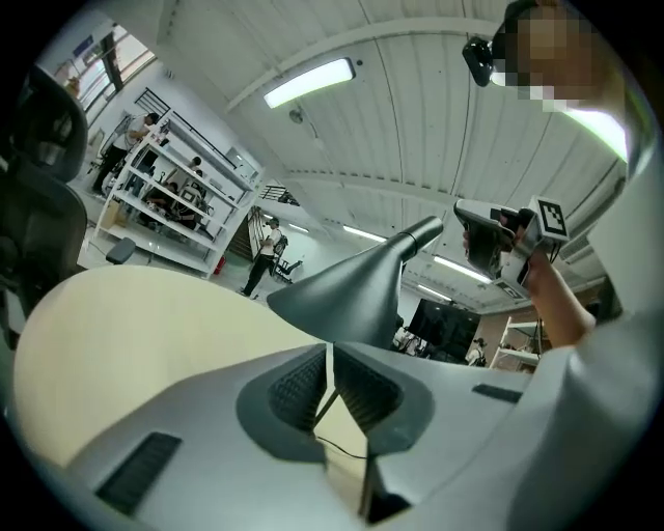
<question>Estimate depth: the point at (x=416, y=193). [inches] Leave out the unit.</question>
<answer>80</answer>
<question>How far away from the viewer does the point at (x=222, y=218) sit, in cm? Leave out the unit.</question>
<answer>526</answer>
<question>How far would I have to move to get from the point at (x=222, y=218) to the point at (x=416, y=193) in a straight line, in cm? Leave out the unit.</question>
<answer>641</answer>
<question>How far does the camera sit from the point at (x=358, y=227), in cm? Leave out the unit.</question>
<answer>464</answer>
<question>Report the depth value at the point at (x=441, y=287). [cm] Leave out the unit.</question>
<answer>473</answer>
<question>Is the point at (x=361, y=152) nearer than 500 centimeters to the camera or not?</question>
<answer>Yes</answer>
